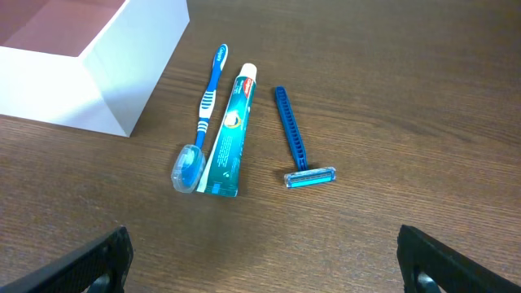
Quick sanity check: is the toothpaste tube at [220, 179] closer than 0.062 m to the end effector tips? no
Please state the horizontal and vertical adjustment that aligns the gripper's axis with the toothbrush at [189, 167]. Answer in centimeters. 5.6 cm left, then 3.4 cm down
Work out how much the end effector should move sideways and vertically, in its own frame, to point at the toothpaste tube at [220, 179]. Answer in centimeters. 3.2 cm left, then 4.6 cm down
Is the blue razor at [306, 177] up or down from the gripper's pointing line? down
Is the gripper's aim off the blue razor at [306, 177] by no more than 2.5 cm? no
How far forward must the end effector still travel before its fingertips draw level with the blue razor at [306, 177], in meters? 0.117 m
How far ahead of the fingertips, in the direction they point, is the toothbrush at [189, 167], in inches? 4.5 in
